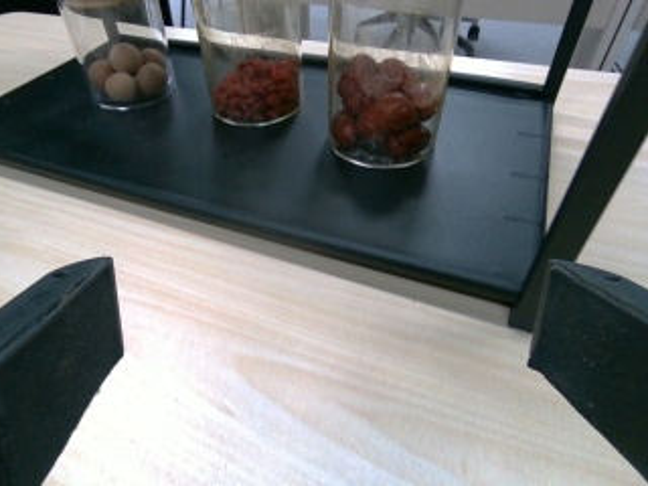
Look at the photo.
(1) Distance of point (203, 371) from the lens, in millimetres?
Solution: 170 millimetres
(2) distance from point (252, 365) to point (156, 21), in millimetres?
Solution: 248 millimetres
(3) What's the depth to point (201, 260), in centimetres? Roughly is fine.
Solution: 21 centimetres
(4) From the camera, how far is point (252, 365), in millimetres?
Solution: 173 millimetres
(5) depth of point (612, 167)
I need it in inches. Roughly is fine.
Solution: 5 inches
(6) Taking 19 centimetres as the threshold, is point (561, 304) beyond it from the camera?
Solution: no
